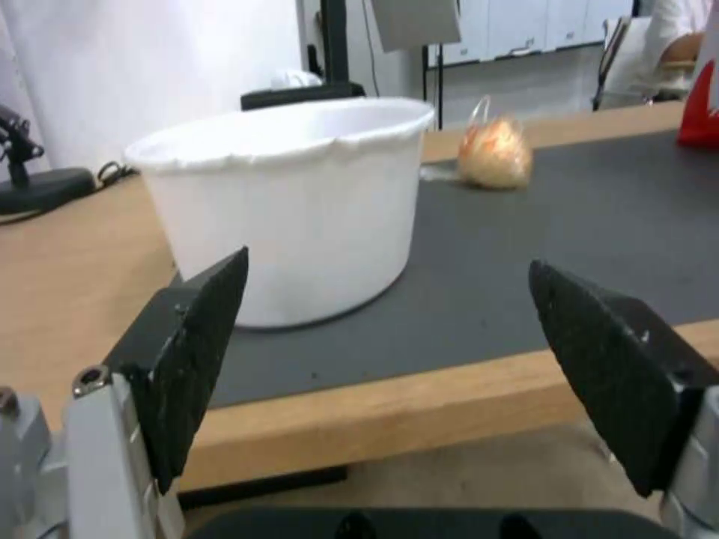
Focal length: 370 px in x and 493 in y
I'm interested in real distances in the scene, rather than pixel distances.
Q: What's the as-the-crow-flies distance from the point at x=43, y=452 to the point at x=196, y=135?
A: The distance of the point at x=43, y=452 from the point at x=196, y=135 is about 30 cm.
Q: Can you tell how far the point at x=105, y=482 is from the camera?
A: The scene depth at the point at x=105, y=482 is 6 cm.
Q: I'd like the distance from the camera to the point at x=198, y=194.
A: The estimated depth of the point at x=198, y=194 from the camera is 20 cm.
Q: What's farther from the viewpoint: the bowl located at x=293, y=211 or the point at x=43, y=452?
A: As for the bowl located at x=293, y=211 and the point at x=43, y=452, the farther away is the bowl located at x=293, y=211.
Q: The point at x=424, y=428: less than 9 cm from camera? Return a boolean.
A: False
